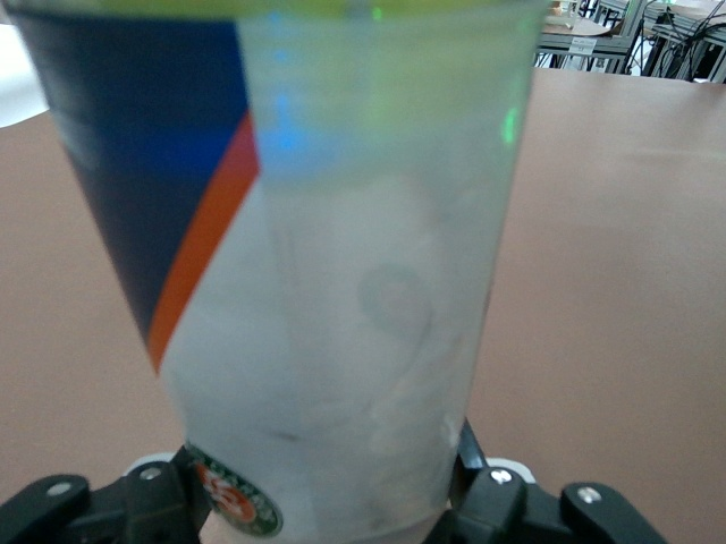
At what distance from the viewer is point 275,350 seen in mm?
77

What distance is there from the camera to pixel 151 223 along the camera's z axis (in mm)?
67

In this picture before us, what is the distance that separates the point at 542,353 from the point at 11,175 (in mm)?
534

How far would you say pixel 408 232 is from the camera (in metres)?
0.074

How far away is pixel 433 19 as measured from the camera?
0.062 m

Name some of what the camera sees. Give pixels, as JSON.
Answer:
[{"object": "clear plastic ball tube", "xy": [330, 285]}]

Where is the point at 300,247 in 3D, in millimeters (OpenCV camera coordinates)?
(-10, -5, 68)

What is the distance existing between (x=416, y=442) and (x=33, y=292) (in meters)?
0.325

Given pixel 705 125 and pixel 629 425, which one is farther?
pixel 705 125

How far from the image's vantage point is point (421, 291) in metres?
0.081

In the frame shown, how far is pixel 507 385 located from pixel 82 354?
0.262m

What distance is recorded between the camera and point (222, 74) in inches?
2.20

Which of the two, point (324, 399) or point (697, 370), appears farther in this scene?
point (697, 370)

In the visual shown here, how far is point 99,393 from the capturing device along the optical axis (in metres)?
0.247

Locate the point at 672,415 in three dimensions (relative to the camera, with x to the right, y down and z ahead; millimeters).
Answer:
(180, 82, 256)

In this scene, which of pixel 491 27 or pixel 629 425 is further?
pixel 629 425

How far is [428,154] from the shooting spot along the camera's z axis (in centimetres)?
7.0

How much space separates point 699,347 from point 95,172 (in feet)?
1.205
